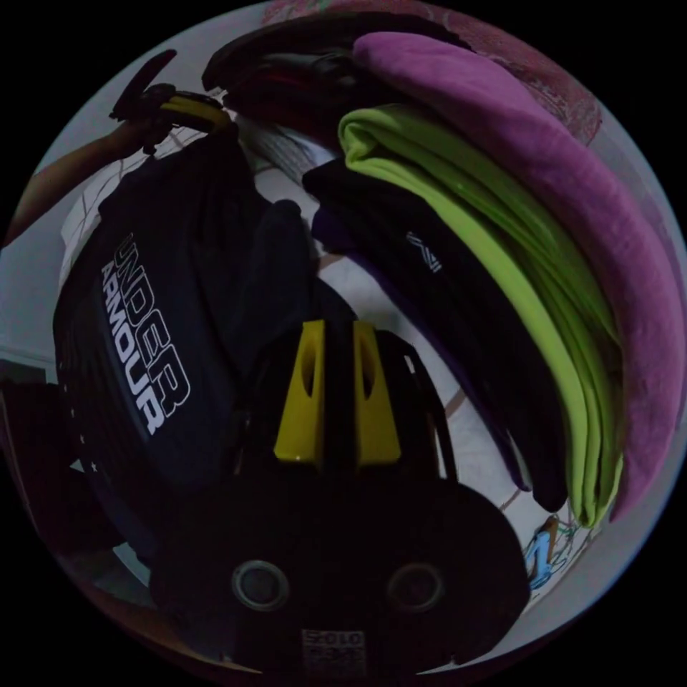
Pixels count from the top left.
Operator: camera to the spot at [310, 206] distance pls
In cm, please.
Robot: 44 cm
